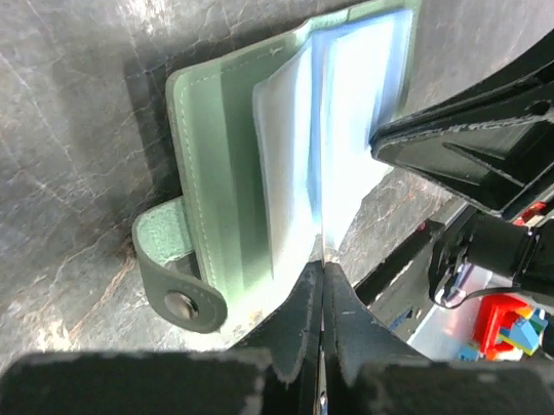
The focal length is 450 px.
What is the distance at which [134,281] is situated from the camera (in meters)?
0.151

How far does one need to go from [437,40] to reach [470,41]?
0.066m

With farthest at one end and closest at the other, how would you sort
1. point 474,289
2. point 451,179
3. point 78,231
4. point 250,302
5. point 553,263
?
point 474,289 → point 553,263 → point 451,179 → point 250,302 → point 78,231

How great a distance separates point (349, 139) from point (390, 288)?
0.190 meters

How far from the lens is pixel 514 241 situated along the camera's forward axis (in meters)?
0.448

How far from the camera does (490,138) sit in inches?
8.47

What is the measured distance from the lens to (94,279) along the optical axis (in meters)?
0.139

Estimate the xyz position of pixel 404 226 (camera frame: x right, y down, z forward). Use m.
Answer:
(0.101, 0.015, 0.342)

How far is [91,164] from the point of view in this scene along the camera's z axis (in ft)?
0.415

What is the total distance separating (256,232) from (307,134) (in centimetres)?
4.6

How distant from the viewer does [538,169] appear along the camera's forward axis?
0.211 m

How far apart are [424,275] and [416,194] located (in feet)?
0.406

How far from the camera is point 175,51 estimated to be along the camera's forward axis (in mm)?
135

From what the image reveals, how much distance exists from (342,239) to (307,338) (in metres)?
0.174

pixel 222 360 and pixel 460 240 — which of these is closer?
pixel 222 360

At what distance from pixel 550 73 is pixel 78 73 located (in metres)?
0.202

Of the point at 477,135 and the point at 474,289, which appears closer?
the point at 477,135

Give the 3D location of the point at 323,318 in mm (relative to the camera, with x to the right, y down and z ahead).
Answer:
(10, 24, 95)

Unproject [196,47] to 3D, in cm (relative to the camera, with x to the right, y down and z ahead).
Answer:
(-2.4, -4.9, 14.0)

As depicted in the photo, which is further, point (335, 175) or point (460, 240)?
point (460, 240)

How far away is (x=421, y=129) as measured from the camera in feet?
0.711

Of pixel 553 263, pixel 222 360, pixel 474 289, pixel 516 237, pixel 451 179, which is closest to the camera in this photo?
pixel 222 360

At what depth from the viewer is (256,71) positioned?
0.154 meters
